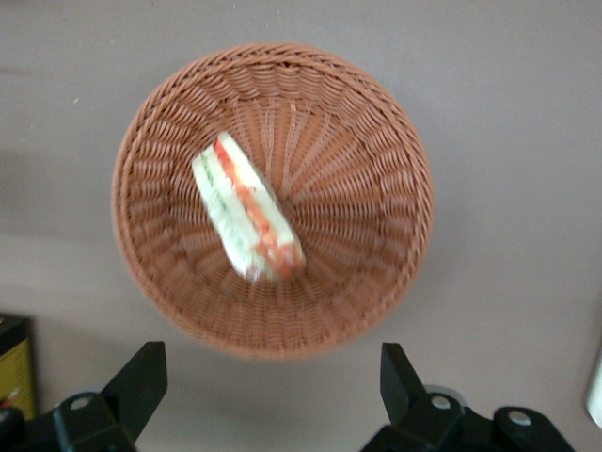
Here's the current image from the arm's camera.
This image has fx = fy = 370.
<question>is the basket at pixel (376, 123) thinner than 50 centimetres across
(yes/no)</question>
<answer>Yes</answer>
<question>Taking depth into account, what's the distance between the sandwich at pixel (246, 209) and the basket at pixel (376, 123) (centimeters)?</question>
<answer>14.3</answer>
